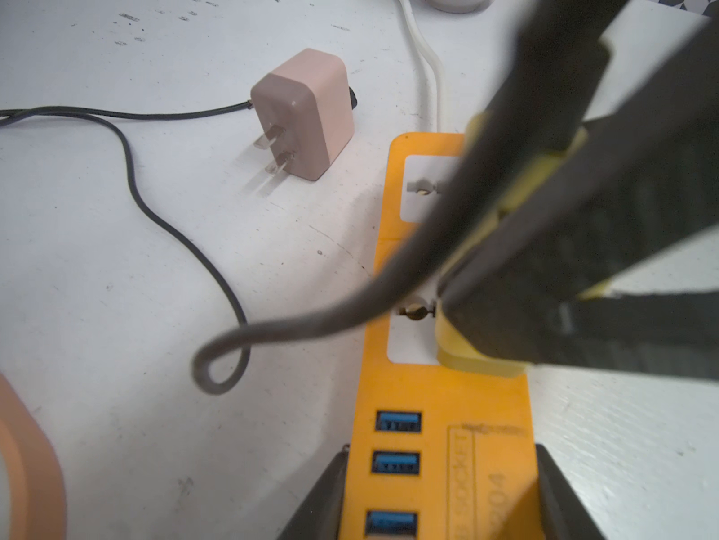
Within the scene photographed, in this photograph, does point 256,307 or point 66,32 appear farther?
point 66,32

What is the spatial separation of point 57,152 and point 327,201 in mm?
178

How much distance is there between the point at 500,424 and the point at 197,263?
15.5 centimetres

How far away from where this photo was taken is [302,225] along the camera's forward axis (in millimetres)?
170

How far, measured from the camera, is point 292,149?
17.4cm

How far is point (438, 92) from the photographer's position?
0.21 metres

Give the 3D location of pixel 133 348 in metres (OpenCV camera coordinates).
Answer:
(-0.098, 0.032, 0.146)

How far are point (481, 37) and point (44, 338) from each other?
33.8cm

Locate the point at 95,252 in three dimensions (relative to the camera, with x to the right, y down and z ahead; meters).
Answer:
(-0.134, -0.009, 0.173)

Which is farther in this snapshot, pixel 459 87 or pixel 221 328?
pixel 459 87

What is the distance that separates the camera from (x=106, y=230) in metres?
0.18

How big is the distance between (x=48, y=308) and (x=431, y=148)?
0.632ft

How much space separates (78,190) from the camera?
7.75 inches

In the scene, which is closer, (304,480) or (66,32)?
(304,480)

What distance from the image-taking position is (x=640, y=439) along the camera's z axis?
0.345 ft

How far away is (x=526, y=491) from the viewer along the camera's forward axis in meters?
0.07

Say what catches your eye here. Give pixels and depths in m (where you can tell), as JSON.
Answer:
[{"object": "black cable", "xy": [311, 322]}, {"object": "white cord", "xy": [436, 68]}, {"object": "yellow plug", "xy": [475, 360]}, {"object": "power strip", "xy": [446, 392], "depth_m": 0.084}]

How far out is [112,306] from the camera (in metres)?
0.16
